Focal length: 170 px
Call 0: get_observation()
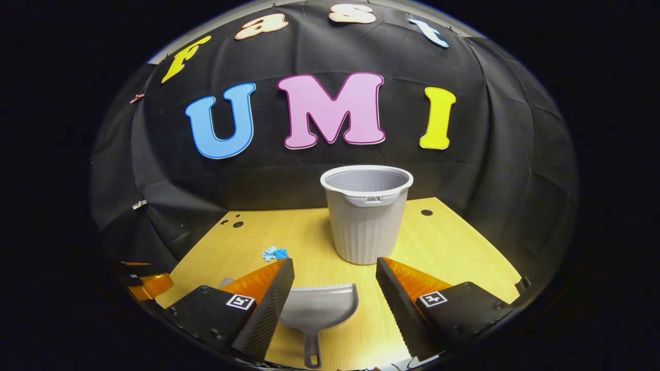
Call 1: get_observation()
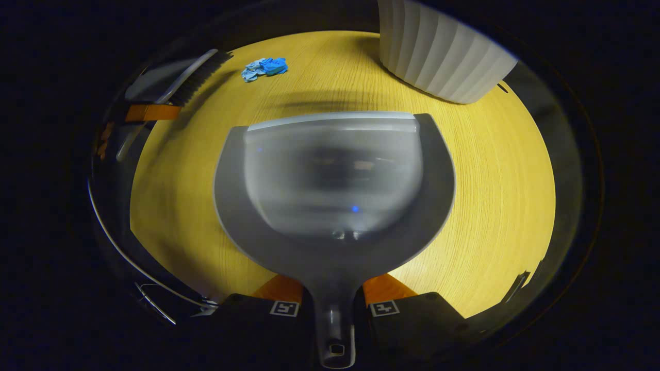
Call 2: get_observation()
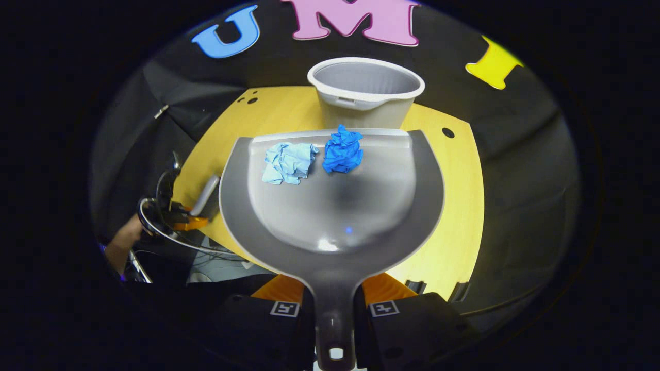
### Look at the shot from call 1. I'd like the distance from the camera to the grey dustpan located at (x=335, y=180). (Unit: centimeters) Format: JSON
{"answer_cm": 13.8}

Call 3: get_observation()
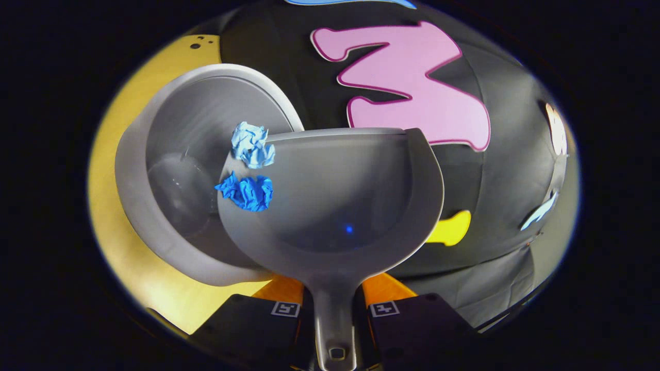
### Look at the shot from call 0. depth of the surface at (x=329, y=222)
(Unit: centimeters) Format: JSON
{"answer_cm": 59.2}

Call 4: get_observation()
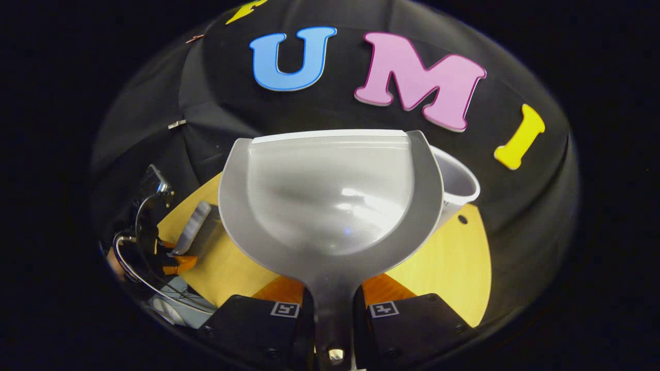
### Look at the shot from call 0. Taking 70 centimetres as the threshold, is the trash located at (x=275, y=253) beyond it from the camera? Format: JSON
{"answer": false}

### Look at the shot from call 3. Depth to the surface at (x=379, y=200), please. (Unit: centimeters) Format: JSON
{"answer_cm": 15.8}

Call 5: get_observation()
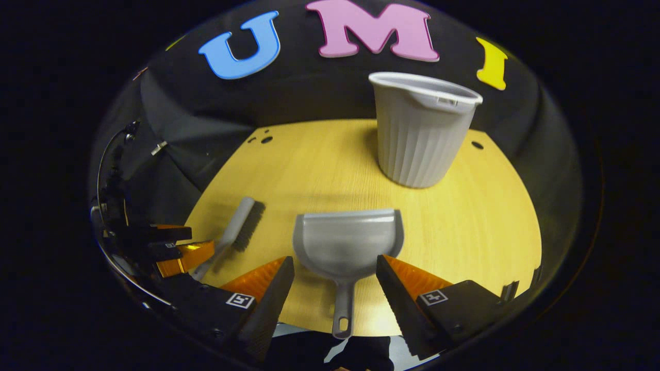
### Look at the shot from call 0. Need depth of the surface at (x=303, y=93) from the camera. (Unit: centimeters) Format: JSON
{"answer_cm": 40.9}

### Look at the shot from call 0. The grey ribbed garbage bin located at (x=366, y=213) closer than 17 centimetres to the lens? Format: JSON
{"answer": false}

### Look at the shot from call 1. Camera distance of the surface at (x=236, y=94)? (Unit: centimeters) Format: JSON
{"answer_cm": 18.2}

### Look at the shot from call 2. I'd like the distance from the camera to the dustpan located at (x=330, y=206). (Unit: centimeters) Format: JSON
{"answer_cm": 15.9}

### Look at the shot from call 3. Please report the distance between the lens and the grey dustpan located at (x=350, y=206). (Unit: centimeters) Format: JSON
{"answer_cm": 15.9}

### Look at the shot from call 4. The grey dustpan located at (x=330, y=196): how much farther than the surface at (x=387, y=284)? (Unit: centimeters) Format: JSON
{"answer_cm": 7.0}

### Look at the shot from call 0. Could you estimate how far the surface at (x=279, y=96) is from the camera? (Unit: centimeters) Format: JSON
{"answer_cm": 41.4}

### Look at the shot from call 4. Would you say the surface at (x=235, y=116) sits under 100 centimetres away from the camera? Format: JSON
{"answer": true}

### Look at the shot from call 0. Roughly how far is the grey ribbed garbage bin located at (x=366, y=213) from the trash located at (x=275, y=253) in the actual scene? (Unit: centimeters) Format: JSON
{"answer_cm": 30.0}

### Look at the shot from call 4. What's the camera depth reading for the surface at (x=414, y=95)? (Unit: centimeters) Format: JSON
{"answer_cm": 36.7}

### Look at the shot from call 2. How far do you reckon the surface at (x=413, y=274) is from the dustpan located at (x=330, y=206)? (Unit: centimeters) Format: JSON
{"answer_cm": 24.7}

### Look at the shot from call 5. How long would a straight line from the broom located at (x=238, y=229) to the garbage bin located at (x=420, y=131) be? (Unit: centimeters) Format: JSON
{"answer_cm": 38.1}

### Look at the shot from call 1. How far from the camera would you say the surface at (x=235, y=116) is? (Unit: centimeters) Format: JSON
{"answer_cm": 17.2}

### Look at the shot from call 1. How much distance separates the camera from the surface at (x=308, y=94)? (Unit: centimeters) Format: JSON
{"answer_cm": 16.6}

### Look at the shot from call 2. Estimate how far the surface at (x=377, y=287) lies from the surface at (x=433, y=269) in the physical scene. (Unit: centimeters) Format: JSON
{"answer_cm": 26.2}

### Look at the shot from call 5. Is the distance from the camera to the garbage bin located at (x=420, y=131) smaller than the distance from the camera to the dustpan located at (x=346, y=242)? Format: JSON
{"answer": true}

